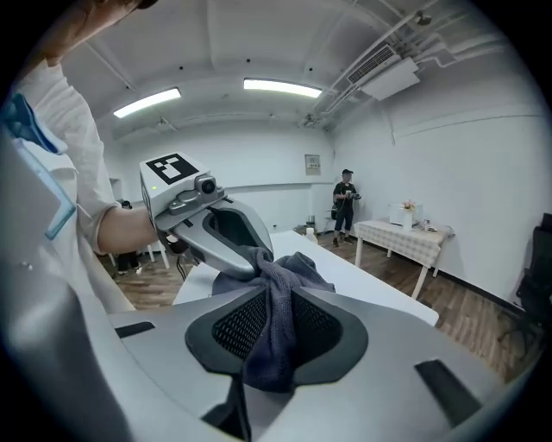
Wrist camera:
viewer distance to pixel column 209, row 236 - 0.12 m
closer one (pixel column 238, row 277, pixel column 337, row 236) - Pixel column 238, row 277
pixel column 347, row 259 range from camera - 2.09 m
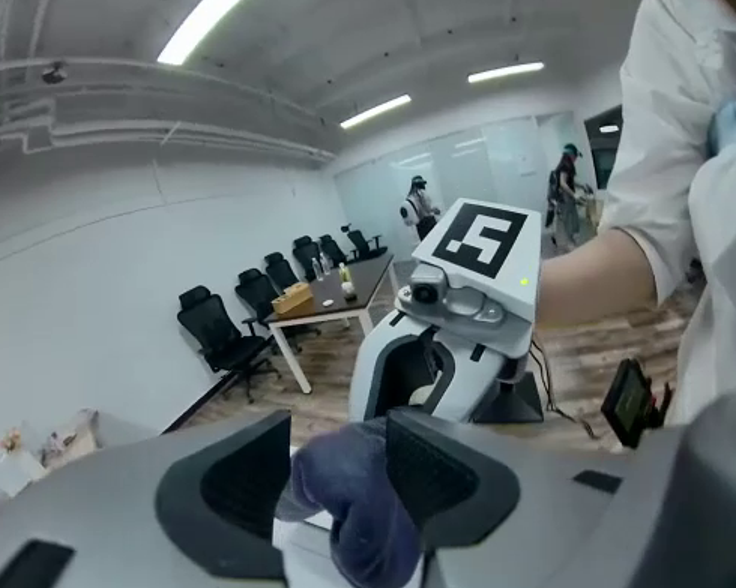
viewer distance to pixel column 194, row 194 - 2.15 m
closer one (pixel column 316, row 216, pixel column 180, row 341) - Pixel column 180, row 341
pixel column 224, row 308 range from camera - 2.16 m
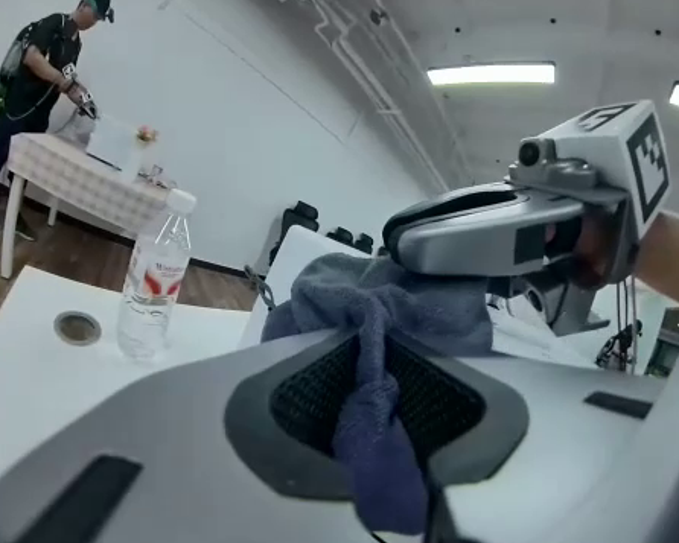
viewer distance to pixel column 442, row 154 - 4.02 m
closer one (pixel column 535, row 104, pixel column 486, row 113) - Pixel column 535, row 104
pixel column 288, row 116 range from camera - 2.22 m
